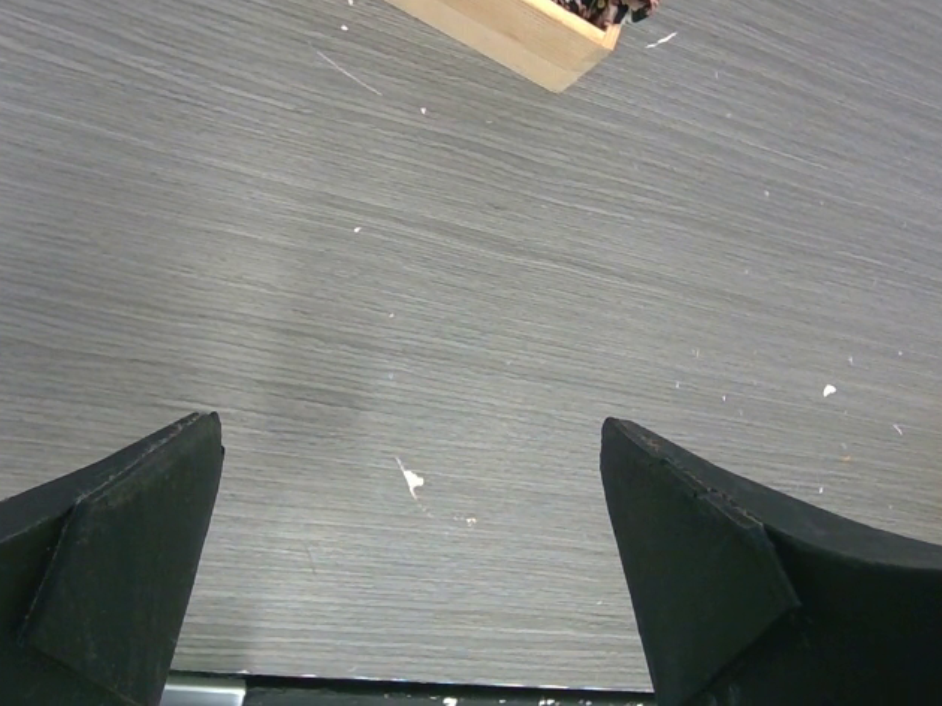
Q1. The wooden box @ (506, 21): still ahead of the fingertips after they advance 100 millimetres in the direction they face?
A1. yep

Q2. For alignment with the wooden box, what lateral step should the arm take?
A2. 44 millimetres to the right

